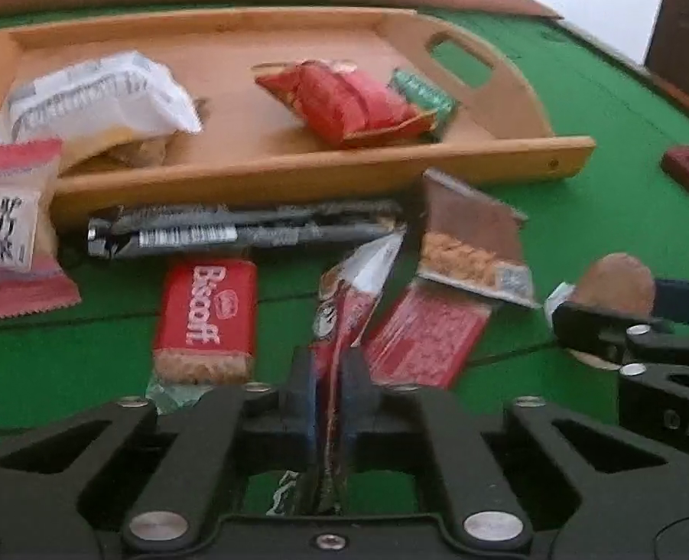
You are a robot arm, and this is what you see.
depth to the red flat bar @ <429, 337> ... 207 millimetres.
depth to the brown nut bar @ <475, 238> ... 239 millimetres.
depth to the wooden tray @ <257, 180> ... 247 millimetres.
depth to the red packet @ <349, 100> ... 274 millimetres.
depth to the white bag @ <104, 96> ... 242 millimetres.
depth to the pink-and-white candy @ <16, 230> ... 189 millimetres.
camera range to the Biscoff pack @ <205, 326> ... 199 millimetres.
